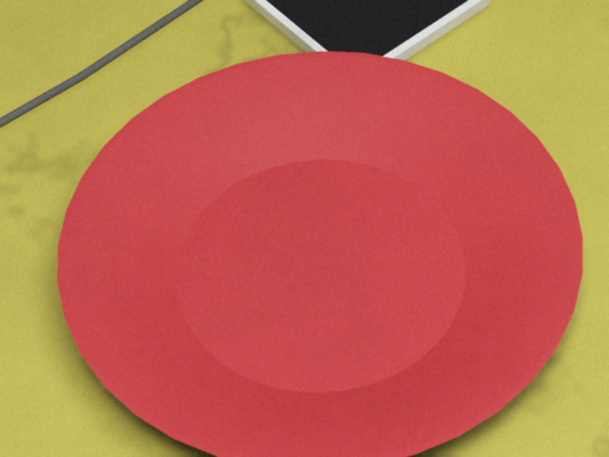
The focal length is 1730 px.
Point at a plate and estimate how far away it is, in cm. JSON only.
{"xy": [320, 258], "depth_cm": 56.6}
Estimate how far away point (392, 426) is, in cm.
51.3
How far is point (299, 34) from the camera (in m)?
0.62
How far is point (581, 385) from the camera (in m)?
0.54
